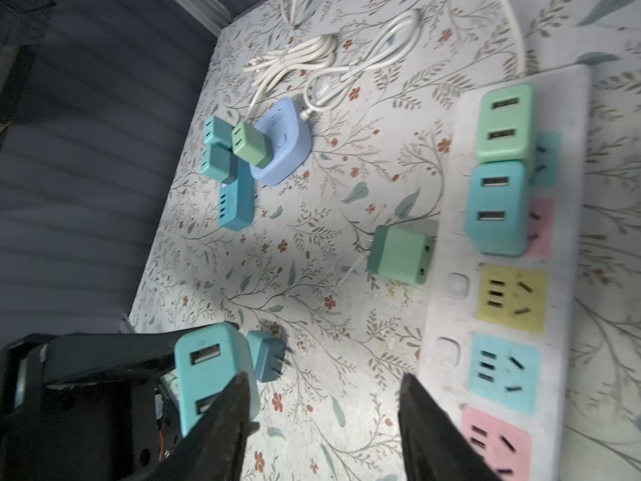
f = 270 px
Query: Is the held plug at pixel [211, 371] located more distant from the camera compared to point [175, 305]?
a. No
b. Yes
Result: a
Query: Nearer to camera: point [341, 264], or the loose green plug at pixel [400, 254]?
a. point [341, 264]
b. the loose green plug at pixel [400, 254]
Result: b
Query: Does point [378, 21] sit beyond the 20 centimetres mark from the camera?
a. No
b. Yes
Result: b
